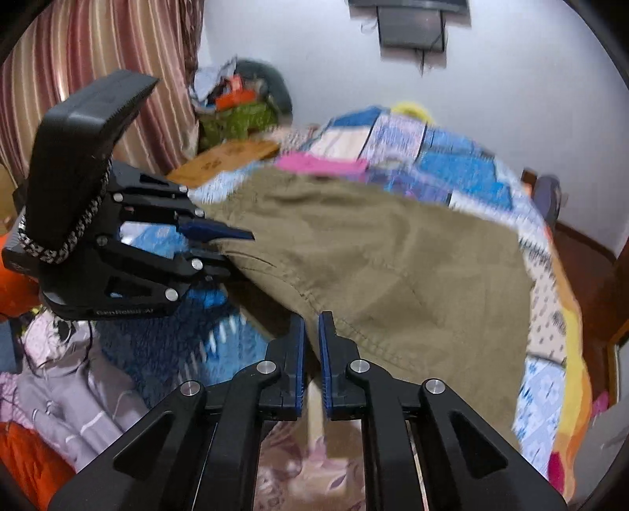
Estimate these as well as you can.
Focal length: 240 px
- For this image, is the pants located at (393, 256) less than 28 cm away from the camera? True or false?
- True.
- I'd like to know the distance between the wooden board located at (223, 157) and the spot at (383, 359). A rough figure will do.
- Just about 93 cm.
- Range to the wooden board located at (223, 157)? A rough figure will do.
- Looks like 84 cm.
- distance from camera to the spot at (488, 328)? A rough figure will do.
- I'd estimate 16 cm.
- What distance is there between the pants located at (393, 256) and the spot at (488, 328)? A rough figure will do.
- Close to 11 cm.
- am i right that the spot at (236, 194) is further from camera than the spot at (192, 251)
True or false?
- True.
